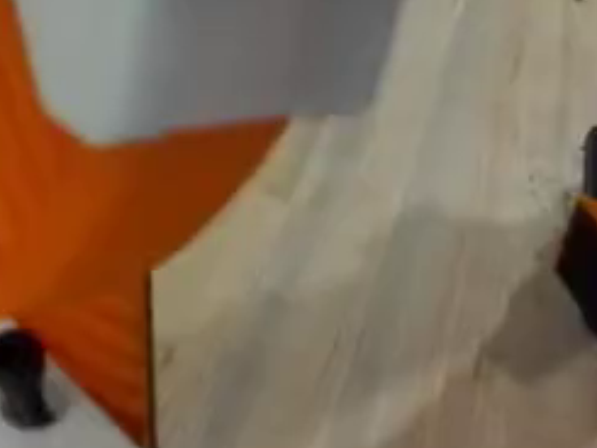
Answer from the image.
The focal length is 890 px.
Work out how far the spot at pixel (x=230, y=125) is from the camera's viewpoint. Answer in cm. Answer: 10.0 cm
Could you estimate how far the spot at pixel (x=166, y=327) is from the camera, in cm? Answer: 38.3 cm
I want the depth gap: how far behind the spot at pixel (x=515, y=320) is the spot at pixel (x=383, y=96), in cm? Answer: 14.1 cm
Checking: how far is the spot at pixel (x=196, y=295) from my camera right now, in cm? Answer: 40.3 cm
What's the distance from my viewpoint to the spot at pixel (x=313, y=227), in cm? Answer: 46.6 cm
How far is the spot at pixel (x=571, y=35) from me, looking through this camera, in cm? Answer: 74.7 cm
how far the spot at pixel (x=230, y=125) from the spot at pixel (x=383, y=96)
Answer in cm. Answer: 50.2 cm
